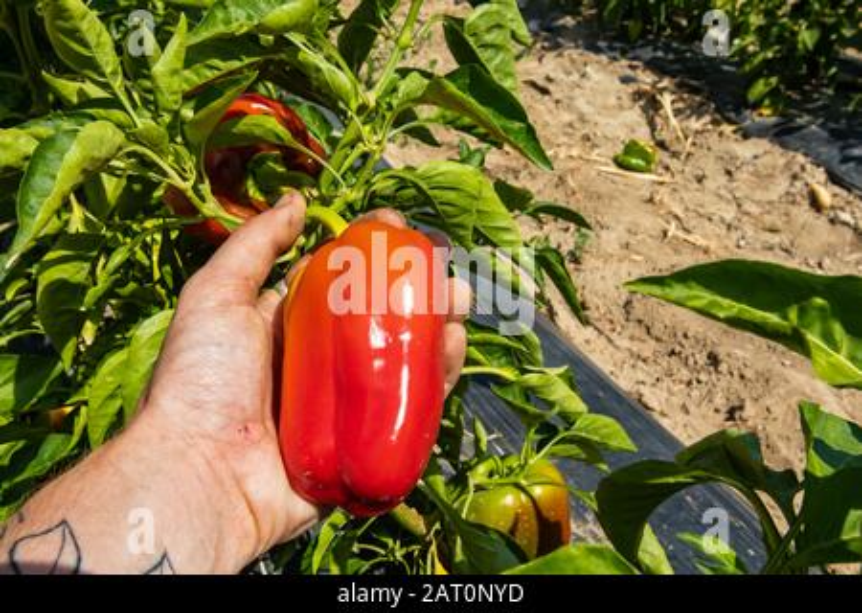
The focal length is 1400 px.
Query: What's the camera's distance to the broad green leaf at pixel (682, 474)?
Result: 63.7 centimetres.
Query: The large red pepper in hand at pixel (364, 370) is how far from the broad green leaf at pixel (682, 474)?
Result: 17.5 centimetres.
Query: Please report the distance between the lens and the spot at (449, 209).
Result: 73.0 centimetres.
